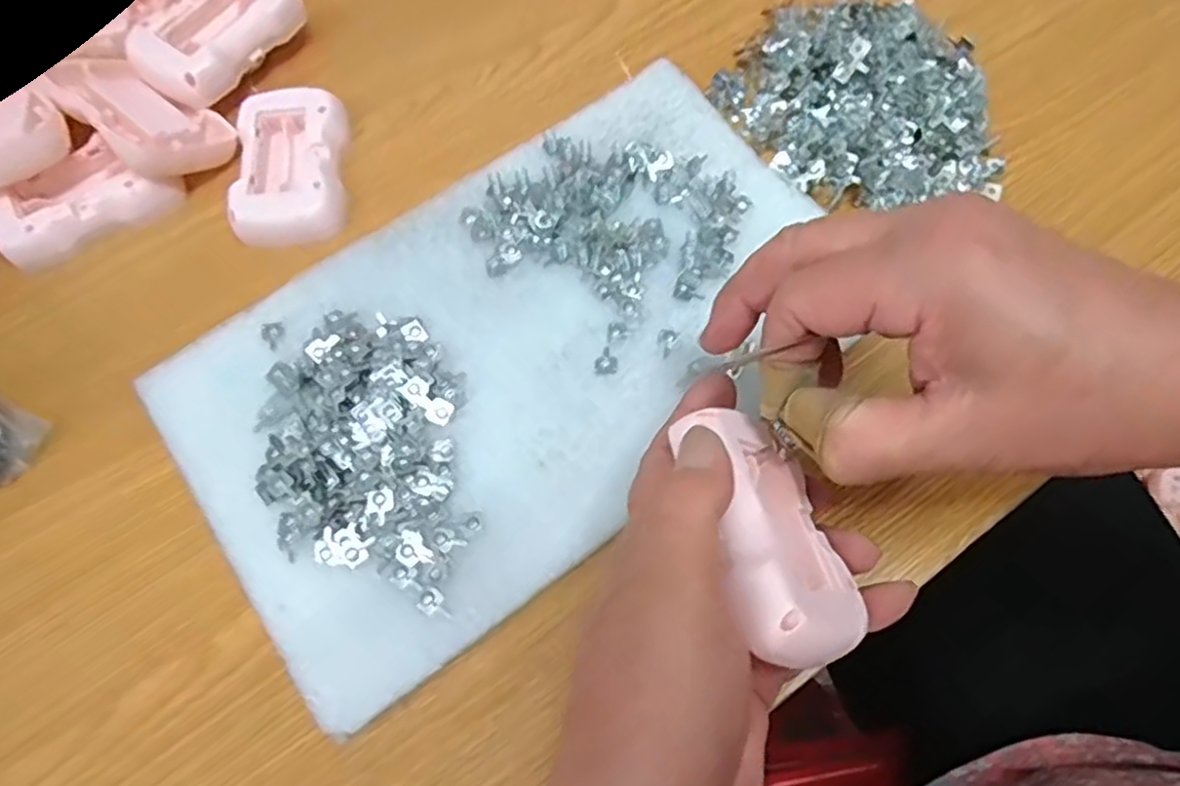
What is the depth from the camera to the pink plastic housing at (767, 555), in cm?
22.7
